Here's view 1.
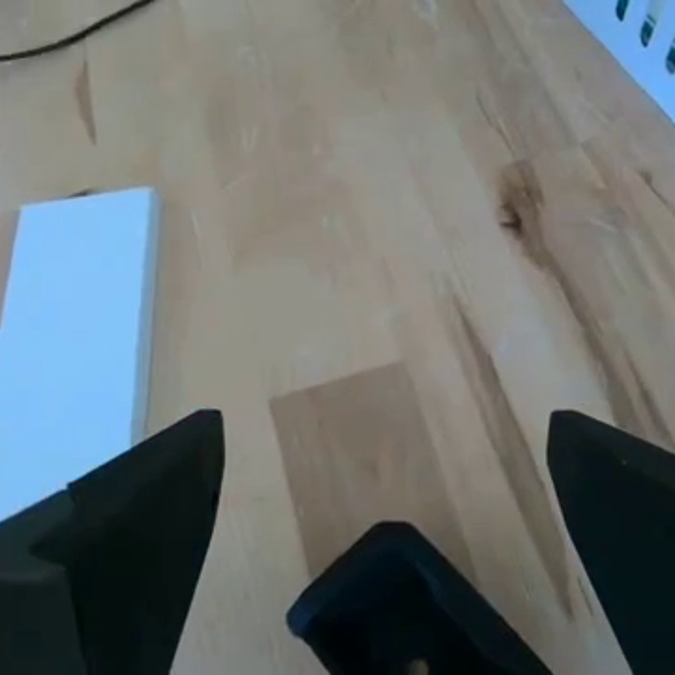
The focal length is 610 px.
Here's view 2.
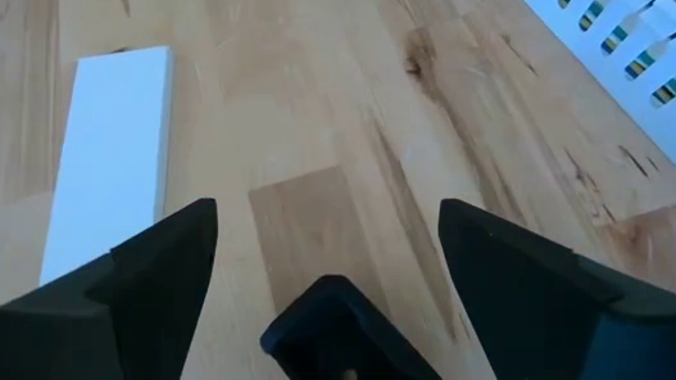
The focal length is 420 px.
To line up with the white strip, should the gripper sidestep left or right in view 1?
Left
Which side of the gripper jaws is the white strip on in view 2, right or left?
Left
